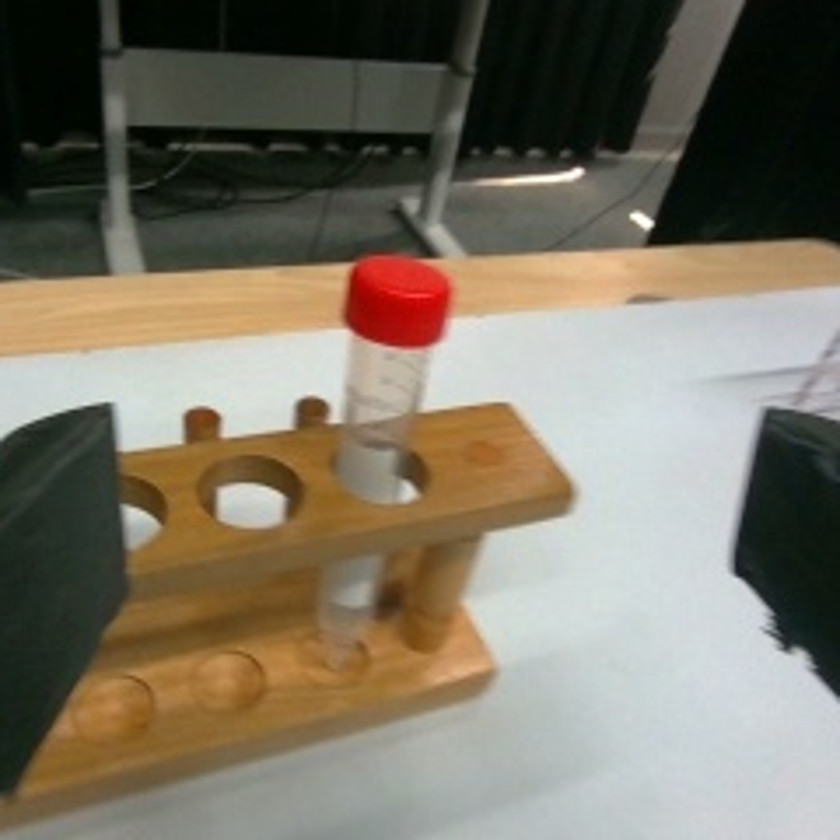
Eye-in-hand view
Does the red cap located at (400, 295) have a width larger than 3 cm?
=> no
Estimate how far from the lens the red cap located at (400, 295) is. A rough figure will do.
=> 14 cm
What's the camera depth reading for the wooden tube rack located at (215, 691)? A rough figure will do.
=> 20 cm
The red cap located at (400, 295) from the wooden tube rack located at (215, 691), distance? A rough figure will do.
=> 12 cm
